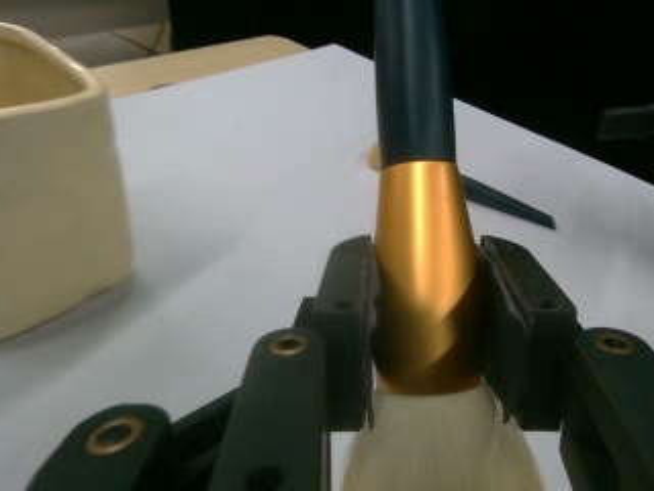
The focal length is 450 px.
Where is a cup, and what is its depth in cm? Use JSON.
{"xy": [25, 172], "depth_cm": 16.2}
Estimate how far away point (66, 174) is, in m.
0.175
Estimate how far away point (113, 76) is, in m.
0.442
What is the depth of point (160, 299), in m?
0.237
